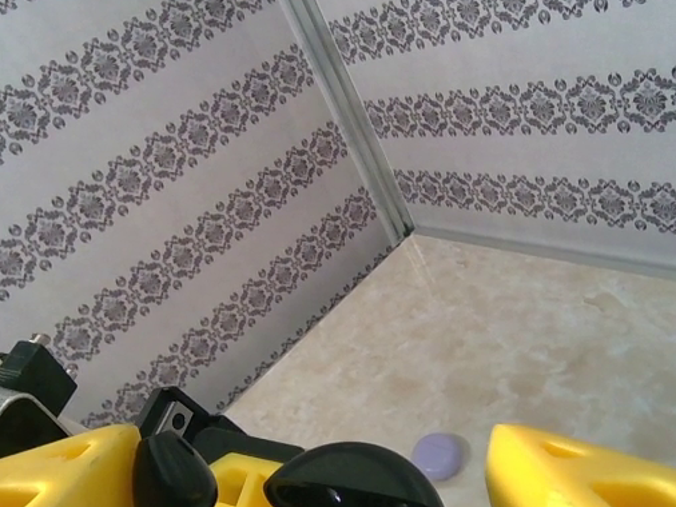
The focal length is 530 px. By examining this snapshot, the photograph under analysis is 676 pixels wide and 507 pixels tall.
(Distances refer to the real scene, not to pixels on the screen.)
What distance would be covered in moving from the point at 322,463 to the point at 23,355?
0.088 meters

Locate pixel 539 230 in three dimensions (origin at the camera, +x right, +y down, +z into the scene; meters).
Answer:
(0.289, -0.034, 0.770)

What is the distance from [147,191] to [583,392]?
587 millimetres

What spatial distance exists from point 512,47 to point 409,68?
0.560 ft

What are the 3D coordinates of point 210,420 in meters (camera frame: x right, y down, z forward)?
(-0.050, 0.065, 0.202)

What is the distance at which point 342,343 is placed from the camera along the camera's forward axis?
77.3 cm

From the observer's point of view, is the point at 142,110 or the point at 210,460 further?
the point at 142,110

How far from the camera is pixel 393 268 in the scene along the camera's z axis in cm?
87.5

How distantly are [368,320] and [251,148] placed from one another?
0.316m

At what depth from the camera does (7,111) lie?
0.598m

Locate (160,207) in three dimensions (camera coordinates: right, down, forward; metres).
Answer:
(-0.250, -0.065, 0.729)

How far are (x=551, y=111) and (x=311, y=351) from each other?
1.504 feet

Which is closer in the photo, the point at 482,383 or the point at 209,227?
the point at 482,383

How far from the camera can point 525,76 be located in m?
0.630

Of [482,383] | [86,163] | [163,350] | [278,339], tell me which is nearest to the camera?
[482,383]

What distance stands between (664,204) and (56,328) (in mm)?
757

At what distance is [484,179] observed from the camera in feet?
2.576

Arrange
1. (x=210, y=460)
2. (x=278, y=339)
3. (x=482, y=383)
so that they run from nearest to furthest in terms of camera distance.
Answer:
(x=210, y=460) < (x=482, y=383) < (x=278, y=339)

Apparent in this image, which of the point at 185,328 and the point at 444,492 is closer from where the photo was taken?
the point at 444,492

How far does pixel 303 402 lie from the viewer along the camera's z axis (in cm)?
70.8

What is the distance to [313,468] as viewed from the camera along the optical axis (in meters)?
0.129

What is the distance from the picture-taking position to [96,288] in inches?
27.28

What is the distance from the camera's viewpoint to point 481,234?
864 millimetres
